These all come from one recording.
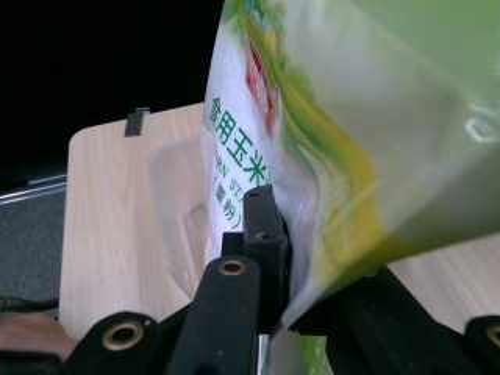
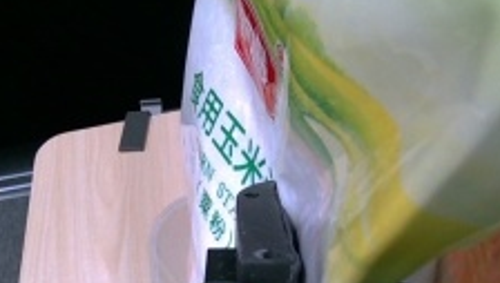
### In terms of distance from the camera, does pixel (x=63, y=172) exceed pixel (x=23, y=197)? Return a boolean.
false

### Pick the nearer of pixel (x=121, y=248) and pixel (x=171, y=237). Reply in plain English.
It looks like pixel (x=171, y=237) is nearer.

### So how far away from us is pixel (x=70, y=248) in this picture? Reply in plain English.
34.0 cm from the camera.

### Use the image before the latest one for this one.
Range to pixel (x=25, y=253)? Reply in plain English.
105.6 cm.

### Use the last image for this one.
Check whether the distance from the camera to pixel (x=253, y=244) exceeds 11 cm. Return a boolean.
false

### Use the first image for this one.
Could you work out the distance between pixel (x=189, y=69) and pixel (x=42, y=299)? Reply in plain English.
My estimate is 78.8 cm.

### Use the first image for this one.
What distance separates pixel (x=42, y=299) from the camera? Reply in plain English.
96.7 cm or so.

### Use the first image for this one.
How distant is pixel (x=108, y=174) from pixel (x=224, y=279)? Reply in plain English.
About 38.3 cm, straight-line.

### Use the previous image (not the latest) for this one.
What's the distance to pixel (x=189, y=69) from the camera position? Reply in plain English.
96.3 cm from the camera.

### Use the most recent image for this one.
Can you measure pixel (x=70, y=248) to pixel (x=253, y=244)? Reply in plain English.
My estimate is 29.6 cm.

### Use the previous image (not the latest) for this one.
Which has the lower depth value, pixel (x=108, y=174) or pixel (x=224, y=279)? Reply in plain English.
Pixel (x=224, y=279) is nearer.

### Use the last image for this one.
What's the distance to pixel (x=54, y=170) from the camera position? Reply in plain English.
Estimated at 39.1 cm.

